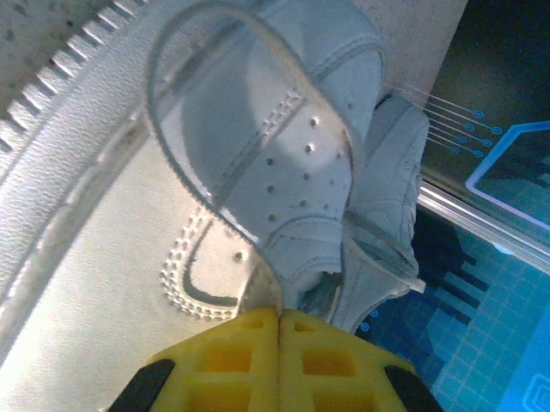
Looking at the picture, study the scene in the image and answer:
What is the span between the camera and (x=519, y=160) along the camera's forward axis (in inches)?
22.97

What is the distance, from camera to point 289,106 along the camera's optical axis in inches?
3.22

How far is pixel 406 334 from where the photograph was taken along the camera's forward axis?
0.712 m

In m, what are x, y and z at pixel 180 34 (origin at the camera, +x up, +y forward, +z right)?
(0.038, 0.073, -0.021)

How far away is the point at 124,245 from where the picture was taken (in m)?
0.070

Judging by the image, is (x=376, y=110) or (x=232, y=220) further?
(x=376, y=110)

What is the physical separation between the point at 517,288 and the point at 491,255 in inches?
3.32

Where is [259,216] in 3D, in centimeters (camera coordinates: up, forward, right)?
(-0.3, 8.2, -0.4)

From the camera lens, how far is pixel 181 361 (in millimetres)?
64

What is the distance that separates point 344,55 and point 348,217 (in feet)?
0.666

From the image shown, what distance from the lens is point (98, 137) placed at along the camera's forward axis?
0.069 meters

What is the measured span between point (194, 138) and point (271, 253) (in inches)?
1.33

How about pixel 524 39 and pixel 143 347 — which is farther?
pixel 524 39

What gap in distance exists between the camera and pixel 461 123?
0.597 m

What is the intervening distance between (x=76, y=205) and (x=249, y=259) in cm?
4.0

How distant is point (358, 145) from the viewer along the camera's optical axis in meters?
0.102

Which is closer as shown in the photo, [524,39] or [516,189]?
[524,39]

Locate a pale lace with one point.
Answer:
(276,290)
